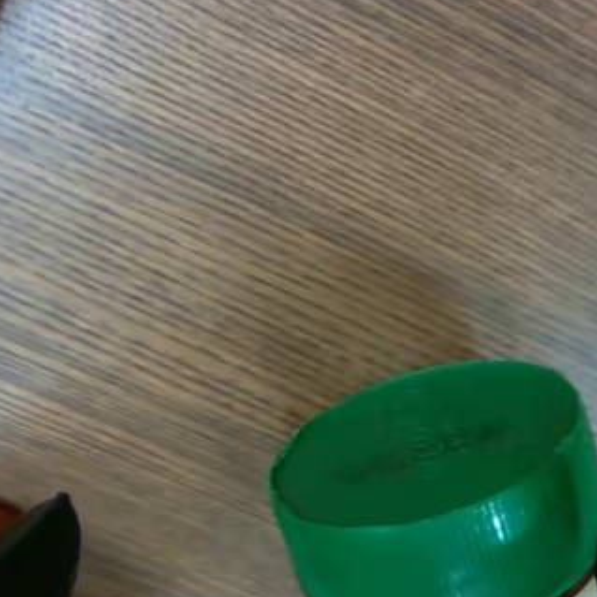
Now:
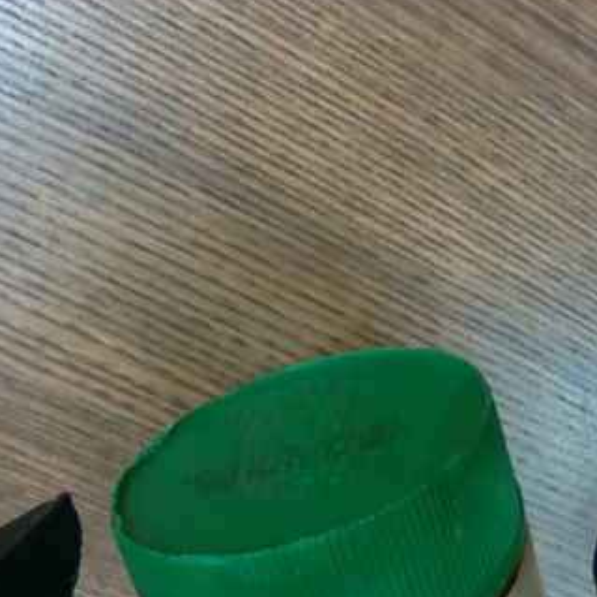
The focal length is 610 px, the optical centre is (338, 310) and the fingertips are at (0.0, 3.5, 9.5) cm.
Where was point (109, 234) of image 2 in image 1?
[236, 271]
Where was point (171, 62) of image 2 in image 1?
[288, 128]
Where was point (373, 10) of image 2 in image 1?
[457, 76]
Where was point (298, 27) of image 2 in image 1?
[394, 93]
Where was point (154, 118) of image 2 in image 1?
[273, 174]
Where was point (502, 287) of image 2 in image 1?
[572, 307]
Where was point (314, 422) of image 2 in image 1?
[429, 424]
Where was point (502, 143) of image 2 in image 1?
[570, 183]
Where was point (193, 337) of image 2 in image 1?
[305, 356]
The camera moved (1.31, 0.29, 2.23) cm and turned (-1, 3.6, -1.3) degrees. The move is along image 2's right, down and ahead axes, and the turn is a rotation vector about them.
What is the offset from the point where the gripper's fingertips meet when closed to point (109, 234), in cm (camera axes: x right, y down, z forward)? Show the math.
Same point in image 1: (236, 271)
Lens distortion: small
Without the rotation = (236, 271) rotated by (1, -3.6, 1.3) degrees = (197, 257)
Parallax in x = 197 - 109 = 88 px
Pixels from centre = 197 - 338 = -141 px
Depth = (focal length * move right - pixels from centre * move ahead) / parallax = (610 * 1.31 - (-141) * 2.23) / 88 = (799.1 - (-314.43)) / 88 = 1113.53 / 88 = 12.7 cm
Right of the camera = (x - centre x) * depth / focal length = (109 - 338) * 12.7 / 610 = -4.8 cm
Down from the camera = (y - centre y) * depth / focal length = (234 - 310) * 12.7 / 610 = -1.6 cm
From the fingertips = (right, down, depth) - fingertips = (-4.8, -1.6, 12.7) - (0.0, 3.5, 9.5) = (-4.8, -5.1, 3.2) cm
Between the fingers? no
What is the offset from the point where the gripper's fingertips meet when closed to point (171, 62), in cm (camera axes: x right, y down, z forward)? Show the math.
Same point in image 1: (288, 128)
Lens distortion: small
Without the rotation = (288, 128) rotated by (1, -3.6, 1.3) degrees = (253, 113)
Parallax in x = 253 - 171 = 82 px
Pixels from centre = 253 - 338 = -85 px
Depth = (focal length * move right - pixels from centre * move ahead) / parallax = (610 * 1.31 - (-85) * 2.23) / 82 = (799.1 - (-189.55)) / 82 = 988.65 / 82 = 12.1 cm
Right of the camera = (x - centre x) * depth / focal length = (171 - 338) * 12.1 / 610 = -3.3 cm
Down from the camera = (y - centre y) * depth / focal length = (62 - 310) * 12.1 / 610 = -4.9 cm
From the fingertips = (right, down, depth) - fingertips = (-3.3, -4.9, 12.1) - (0.0, 3.5, 9.5) = (-3.3, -8.4, 2.6) cm
Between the fingers? no
